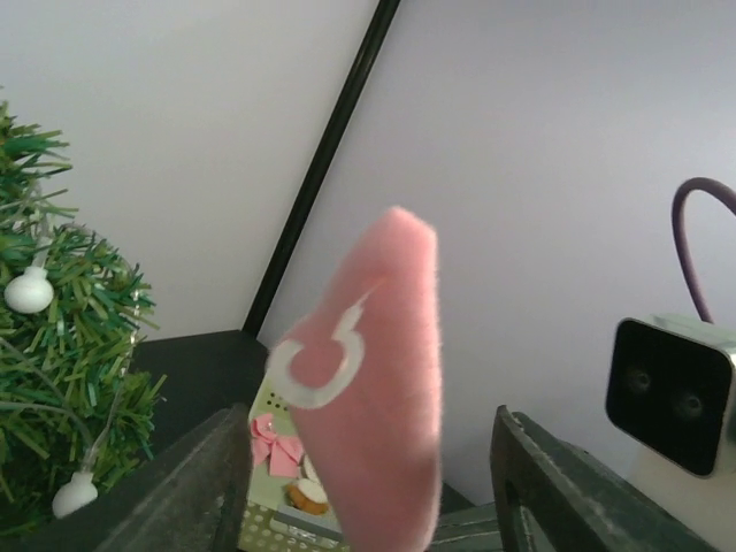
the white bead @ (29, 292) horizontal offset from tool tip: 14 cm to the left
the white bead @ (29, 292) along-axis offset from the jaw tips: 8 cm
